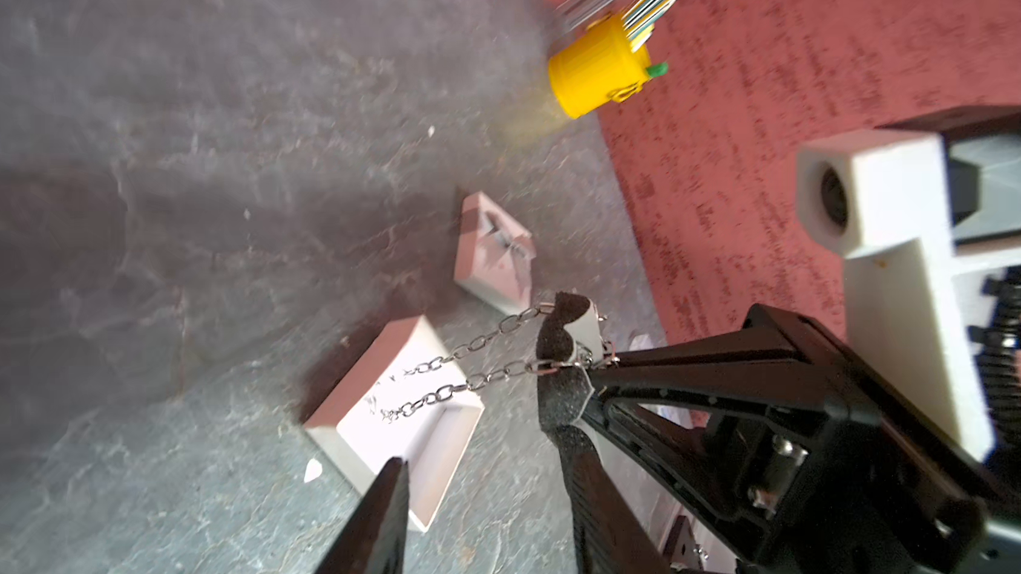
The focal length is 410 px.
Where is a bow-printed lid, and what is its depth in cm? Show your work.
Location: (495, 258)
Edge pixels: (491, 305), (500, 206)
Span in the image = √((500 - 491)² + (305 - 206)²) = 99 px
True span ≈ 7.9 cm
Distance from the camera = focal length × true span / span in the image = 410 × 7.9 / 99 = 32.7 cm
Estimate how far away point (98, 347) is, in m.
0.15
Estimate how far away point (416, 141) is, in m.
0.32
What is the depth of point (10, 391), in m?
0.13
